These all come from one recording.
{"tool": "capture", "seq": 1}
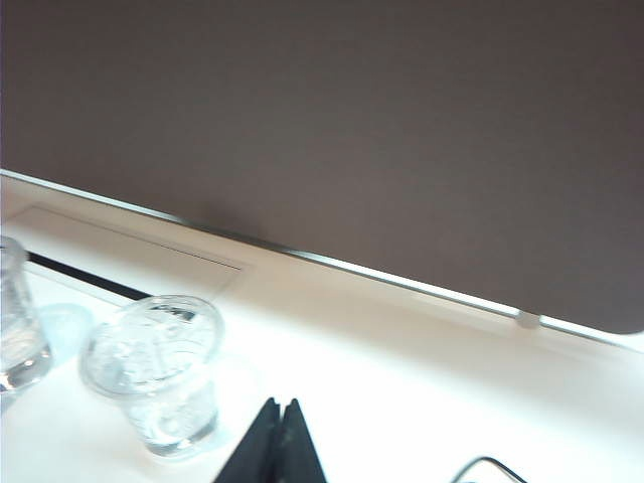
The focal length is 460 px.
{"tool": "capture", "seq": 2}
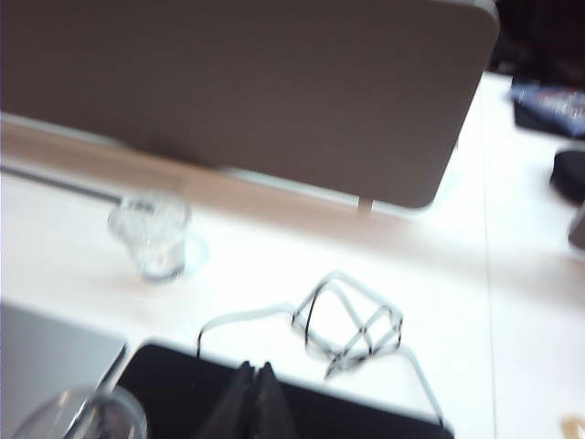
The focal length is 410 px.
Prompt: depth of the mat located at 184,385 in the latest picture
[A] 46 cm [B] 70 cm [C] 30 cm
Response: A

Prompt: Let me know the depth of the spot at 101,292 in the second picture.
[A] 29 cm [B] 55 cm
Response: B

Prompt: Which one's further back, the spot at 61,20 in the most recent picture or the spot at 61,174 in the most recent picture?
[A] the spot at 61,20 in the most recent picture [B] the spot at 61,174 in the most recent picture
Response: B

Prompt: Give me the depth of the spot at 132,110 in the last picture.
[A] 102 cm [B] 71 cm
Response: B

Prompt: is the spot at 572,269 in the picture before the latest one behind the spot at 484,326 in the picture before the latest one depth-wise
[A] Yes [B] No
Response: B

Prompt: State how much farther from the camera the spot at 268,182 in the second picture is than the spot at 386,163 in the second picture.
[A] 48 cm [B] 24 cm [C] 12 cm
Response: C

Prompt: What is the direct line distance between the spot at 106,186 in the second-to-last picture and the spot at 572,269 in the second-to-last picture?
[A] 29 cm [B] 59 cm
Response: B

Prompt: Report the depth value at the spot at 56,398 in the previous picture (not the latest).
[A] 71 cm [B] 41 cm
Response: B

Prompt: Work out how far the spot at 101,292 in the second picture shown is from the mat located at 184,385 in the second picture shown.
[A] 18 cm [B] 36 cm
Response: A

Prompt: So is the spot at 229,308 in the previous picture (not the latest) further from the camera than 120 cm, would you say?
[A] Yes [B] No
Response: B

